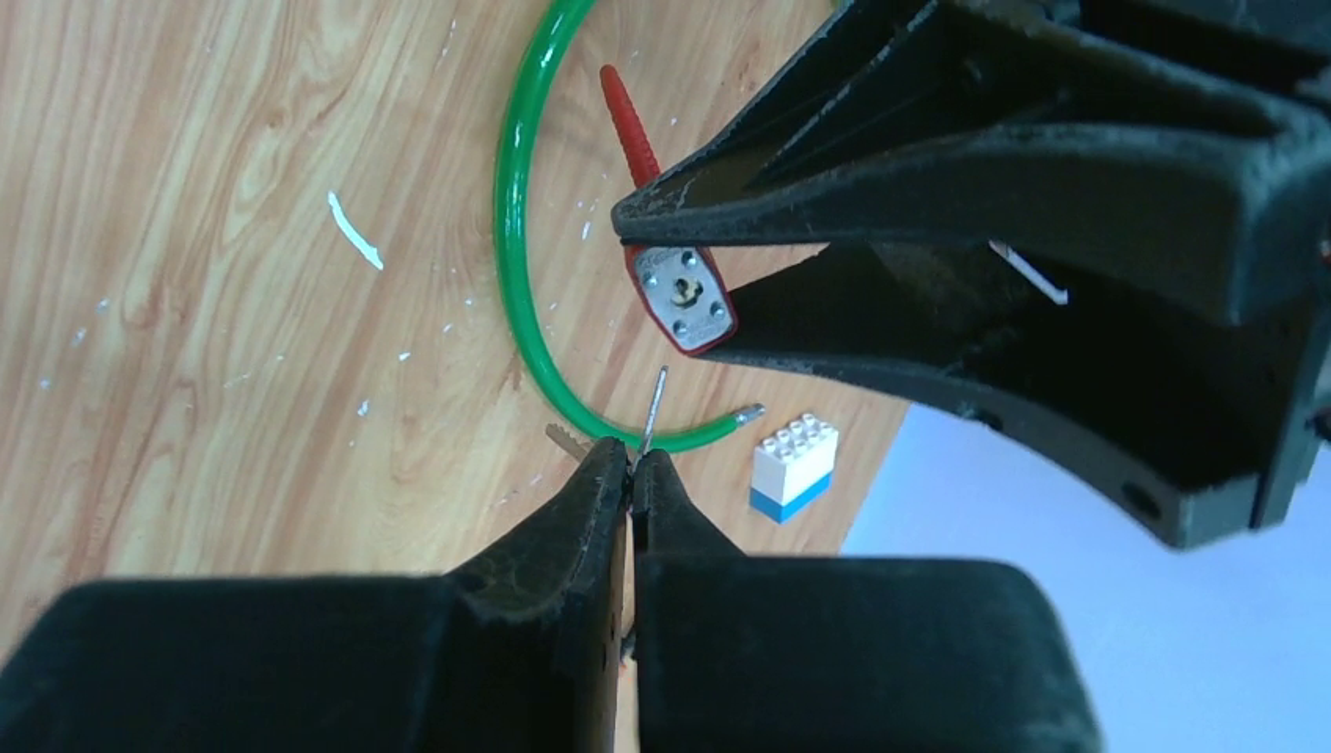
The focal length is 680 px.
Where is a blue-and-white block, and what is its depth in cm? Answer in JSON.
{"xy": [796, 454], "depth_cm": 49.6}
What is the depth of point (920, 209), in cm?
10.7
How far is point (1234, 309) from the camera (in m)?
0.077
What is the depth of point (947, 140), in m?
0.098
